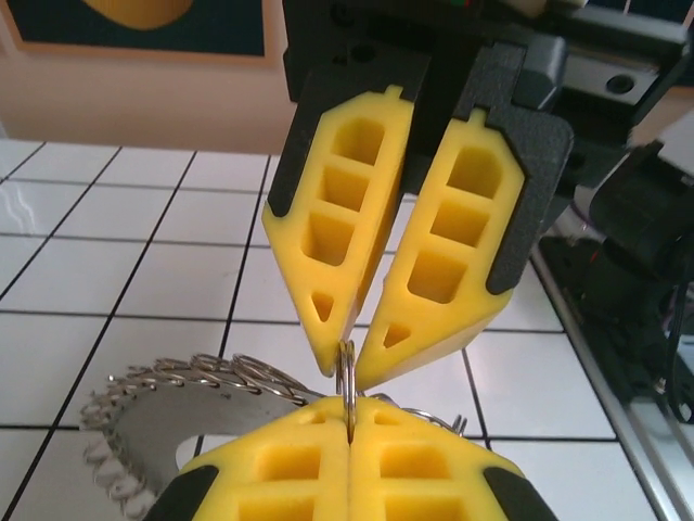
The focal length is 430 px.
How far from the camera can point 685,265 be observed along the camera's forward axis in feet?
0.999

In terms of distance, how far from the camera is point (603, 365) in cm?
35.4

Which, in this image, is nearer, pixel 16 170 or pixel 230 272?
pixel 230 272

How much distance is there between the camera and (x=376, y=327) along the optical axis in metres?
0.092

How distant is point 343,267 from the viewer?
0.095 meters

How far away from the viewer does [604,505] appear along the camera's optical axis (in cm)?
27.6

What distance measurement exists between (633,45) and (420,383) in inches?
10.78

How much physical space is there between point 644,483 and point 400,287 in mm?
310

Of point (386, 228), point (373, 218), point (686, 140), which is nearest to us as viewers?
point (373, 218)

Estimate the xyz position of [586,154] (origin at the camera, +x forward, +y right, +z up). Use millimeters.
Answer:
(121, 68, 31)

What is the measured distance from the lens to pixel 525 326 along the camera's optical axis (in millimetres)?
387

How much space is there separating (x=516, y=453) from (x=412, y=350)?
0.259 metres

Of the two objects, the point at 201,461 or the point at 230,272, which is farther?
the point at 230,272

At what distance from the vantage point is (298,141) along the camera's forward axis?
0.100 m

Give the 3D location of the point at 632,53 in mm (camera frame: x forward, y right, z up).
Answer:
(106, 72, 52)

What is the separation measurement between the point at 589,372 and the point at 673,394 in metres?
0.057

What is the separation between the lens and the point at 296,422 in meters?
0.079
